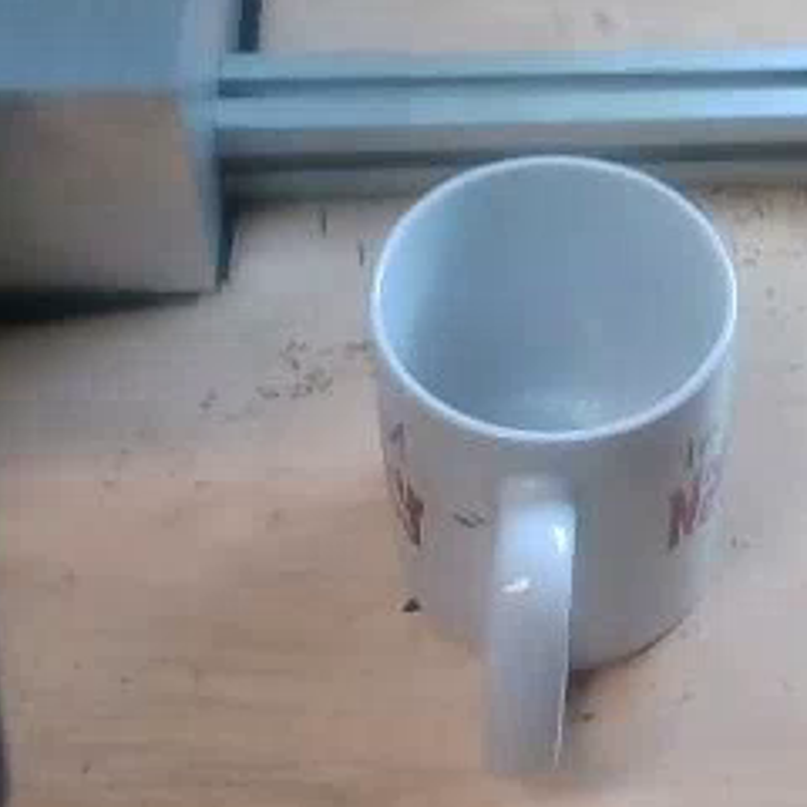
[INFO] the mug span across: 8 cm
[INFO] the mug max extent: 14 cm
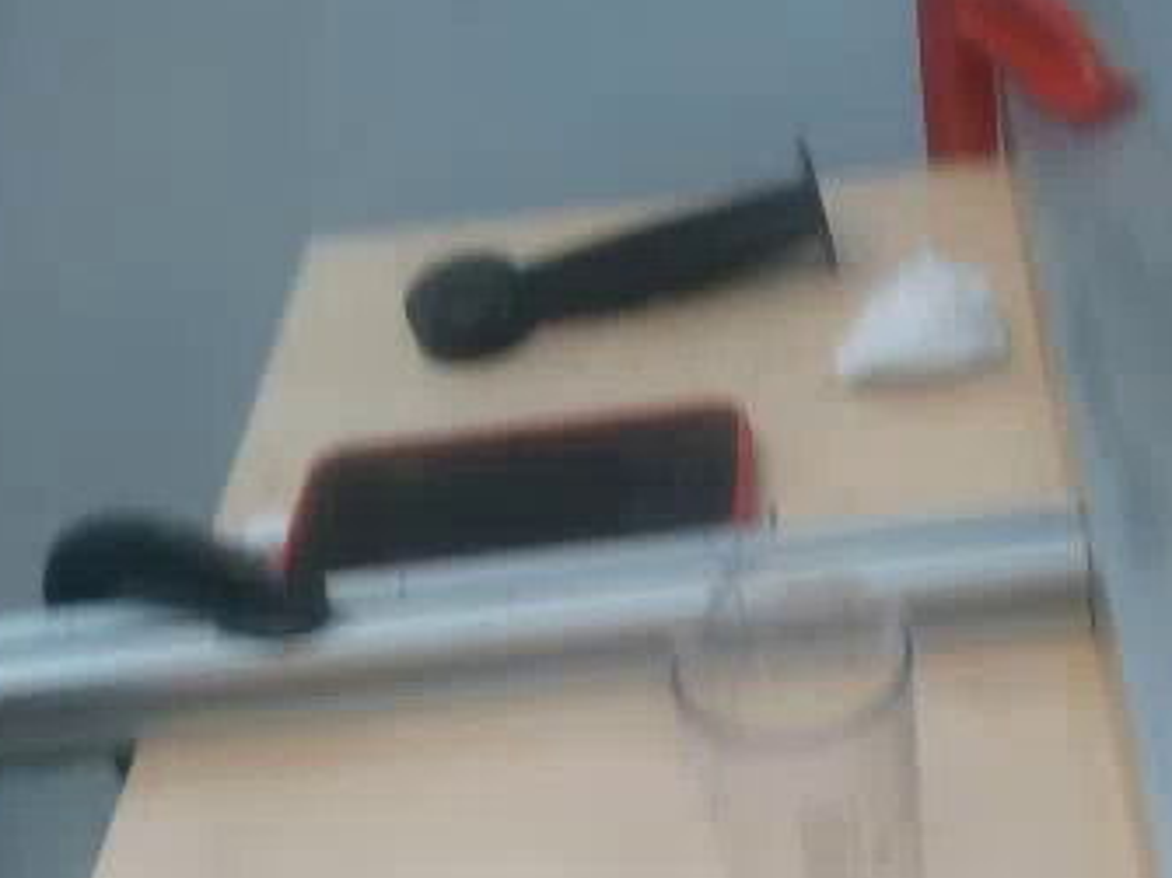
[INFO] the white crumpled scrap span across: 5 cm
